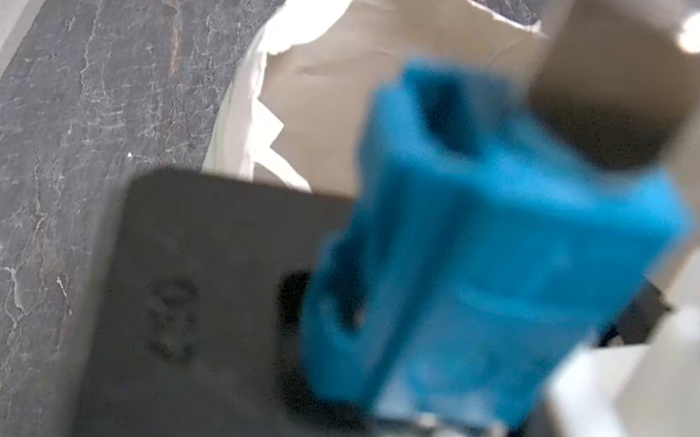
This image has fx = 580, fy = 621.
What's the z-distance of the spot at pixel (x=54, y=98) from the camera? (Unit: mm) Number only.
515
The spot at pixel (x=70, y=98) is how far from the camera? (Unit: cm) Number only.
51.3
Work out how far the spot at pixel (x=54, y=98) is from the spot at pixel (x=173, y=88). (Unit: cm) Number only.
11.0
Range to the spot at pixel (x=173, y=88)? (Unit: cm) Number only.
50.3
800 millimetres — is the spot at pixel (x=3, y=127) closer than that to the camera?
Yes.
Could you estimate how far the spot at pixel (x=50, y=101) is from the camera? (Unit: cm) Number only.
51.4
